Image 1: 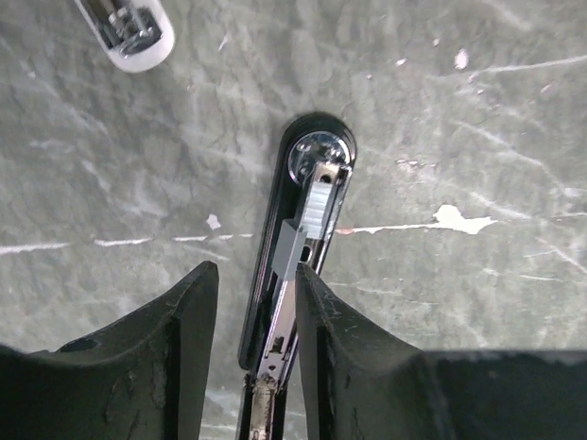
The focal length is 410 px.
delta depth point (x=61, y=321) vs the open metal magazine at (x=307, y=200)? 4.4 centimetres.
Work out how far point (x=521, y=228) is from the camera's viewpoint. 23.3 centimetres.
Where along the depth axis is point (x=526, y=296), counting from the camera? 25.2 centimetres.
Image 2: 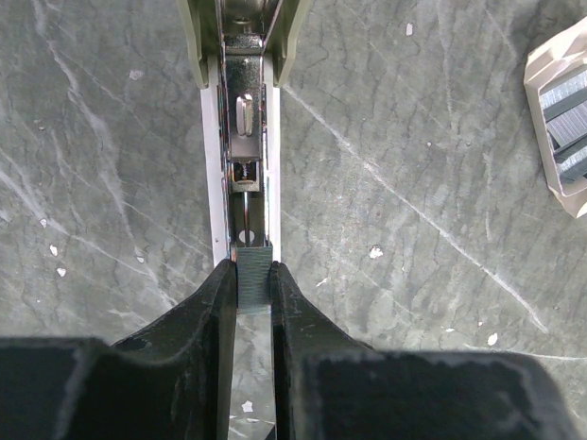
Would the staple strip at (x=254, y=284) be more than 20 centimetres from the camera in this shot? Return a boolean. False
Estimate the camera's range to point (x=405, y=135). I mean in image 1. 20.4 centimetres.
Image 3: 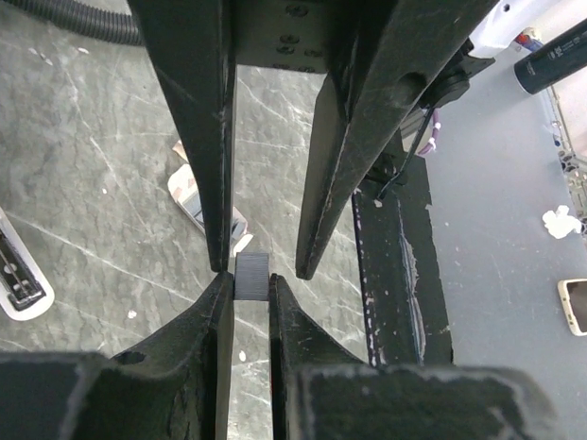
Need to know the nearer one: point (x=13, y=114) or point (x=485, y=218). Point (x=13, y=114).
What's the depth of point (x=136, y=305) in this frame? 30.0 centimetres.
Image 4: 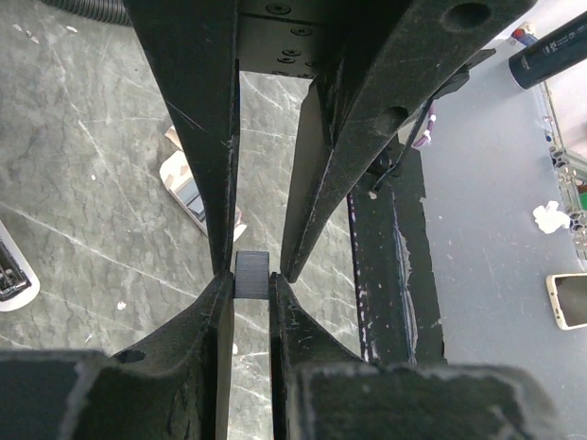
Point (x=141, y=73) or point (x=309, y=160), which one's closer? Point (x=309, y=160).
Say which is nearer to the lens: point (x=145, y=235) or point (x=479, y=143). Point (x=145, y=235).
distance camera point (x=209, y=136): 10.3 centimetres.
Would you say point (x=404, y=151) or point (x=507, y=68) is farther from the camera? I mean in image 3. Point (x=507, y=68).
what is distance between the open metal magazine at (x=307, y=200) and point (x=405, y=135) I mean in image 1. 6.4 centimetres.
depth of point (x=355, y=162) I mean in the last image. 11.4 centimetres.
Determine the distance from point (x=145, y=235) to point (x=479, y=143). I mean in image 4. 52.2 centimetres.
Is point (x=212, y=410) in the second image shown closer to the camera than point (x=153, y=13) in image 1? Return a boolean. True
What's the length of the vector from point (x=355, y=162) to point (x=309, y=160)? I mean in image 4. 2.1 centimetres.
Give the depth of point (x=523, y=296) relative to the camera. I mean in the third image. 56.5 centimetres.
